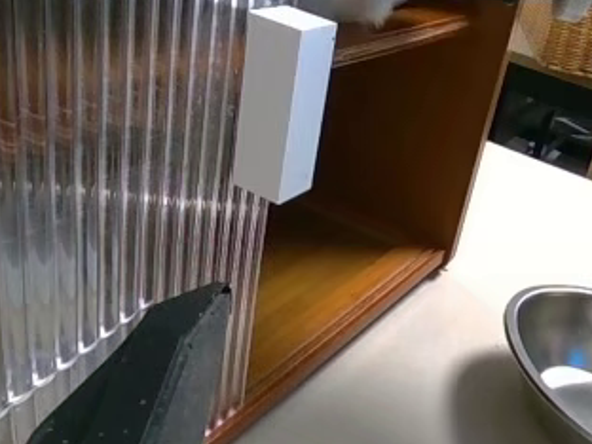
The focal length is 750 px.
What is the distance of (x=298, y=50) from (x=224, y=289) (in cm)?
12.9

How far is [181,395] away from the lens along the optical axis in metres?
0.081

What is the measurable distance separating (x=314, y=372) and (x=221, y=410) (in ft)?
0.271

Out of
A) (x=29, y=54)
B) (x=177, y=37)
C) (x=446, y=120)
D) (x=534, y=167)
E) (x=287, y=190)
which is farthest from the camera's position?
(x=534, y=167)

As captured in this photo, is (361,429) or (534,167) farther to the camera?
(534,167)

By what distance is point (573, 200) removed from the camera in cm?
66.2

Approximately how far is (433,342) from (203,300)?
1.137 feet

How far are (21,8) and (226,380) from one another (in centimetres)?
18.6

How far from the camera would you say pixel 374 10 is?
33.4cm

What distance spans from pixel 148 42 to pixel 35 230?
5.4 cm

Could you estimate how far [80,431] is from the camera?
0.074m

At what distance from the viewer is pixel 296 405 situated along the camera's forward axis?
36.4cm

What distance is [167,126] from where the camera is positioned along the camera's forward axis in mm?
215

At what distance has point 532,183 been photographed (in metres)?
0.686

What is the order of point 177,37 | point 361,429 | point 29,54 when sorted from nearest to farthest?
point 29,54, point 177,37, point 361,429

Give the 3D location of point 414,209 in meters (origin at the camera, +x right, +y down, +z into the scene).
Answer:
(0.078, -0.008, 0.485)

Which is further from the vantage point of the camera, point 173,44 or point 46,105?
point 173,44

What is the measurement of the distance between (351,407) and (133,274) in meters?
0.178

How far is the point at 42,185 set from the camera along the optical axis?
0.186m

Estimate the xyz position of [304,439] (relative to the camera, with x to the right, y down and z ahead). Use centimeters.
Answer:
(0.4, 10.1, 34.4)

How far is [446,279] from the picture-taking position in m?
0.493

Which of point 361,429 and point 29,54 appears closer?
point 29,54

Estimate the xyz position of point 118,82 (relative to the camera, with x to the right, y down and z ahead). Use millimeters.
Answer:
(-43, -34, 193)
